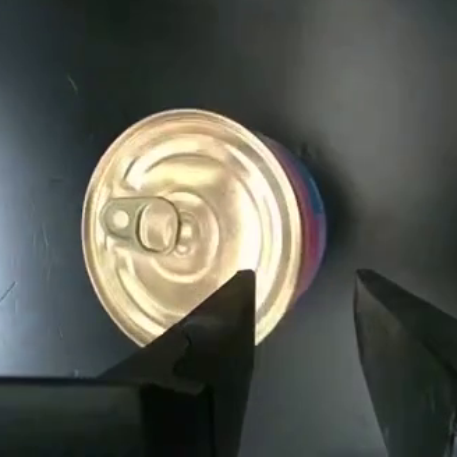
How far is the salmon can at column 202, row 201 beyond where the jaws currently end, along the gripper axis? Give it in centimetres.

4.4 cm

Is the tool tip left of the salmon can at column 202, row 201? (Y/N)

N

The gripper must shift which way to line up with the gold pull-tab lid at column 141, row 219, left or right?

left

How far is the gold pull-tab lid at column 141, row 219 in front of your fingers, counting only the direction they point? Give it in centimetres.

4.9 cm

